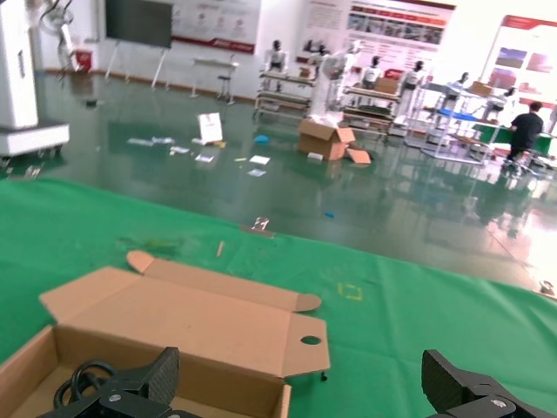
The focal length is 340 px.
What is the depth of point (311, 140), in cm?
438.7
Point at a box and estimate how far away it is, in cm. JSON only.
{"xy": [237, 330], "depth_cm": 40.1}
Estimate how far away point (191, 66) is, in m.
6.349
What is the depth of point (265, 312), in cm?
47.4
